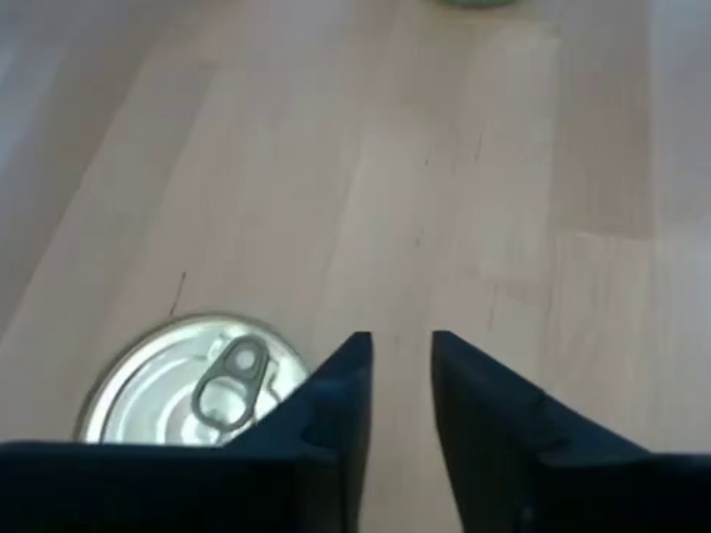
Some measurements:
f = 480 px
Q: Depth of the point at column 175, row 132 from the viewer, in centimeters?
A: about 25.4 cm
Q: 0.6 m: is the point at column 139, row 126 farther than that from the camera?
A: no
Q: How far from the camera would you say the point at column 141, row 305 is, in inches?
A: about 8.4 in
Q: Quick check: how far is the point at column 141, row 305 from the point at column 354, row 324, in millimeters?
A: about 97 mm
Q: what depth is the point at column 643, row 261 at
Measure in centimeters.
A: about 21.5 cm
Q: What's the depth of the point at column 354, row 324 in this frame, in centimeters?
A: about 20.8 cm
